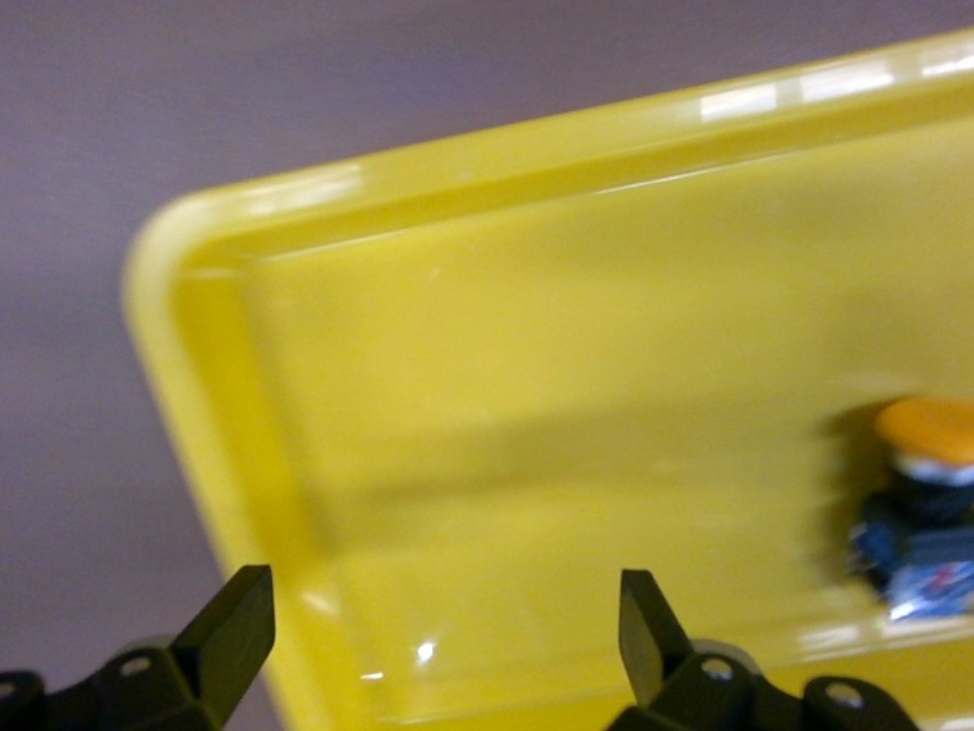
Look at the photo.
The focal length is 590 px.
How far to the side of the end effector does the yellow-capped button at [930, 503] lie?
17.1 cm to the right
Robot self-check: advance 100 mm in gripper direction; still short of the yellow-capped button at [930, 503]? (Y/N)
N
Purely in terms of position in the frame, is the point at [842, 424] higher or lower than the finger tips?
higher
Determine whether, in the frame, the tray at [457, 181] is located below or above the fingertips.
above
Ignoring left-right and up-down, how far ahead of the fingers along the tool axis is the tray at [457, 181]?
3.1 cm
